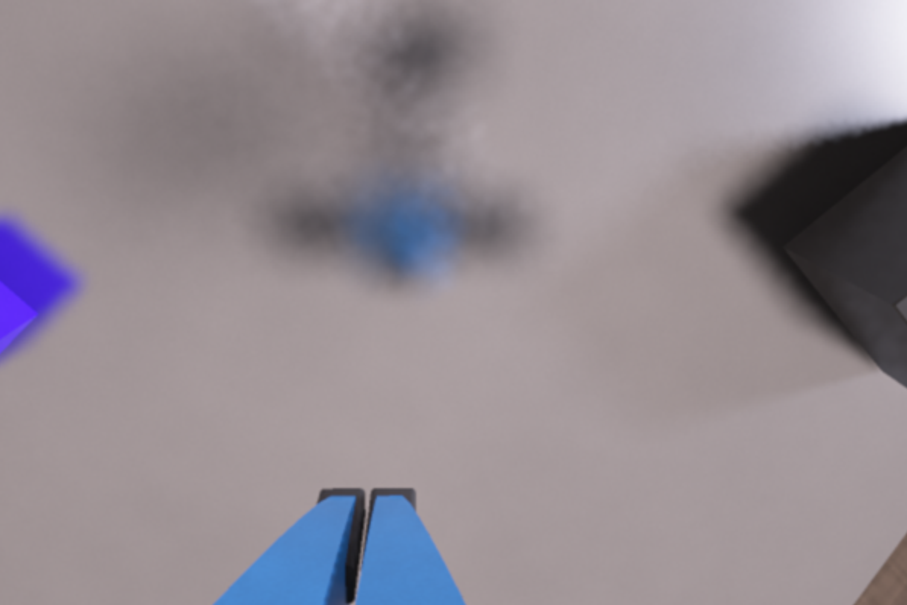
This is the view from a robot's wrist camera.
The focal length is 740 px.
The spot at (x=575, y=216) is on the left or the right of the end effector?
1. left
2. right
2

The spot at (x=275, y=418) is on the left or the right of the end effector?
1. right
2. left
2

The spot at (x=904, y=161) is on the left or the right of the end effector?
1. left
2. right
2

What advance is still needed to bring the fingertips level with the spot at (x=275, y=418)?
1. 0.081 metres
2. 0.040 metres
1

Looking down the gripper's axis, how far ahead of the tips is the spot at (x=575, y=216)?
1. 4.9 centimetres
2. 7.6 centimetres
2

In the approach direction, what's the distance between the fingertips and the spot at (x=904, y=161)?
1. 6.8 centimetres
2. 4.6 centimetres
1

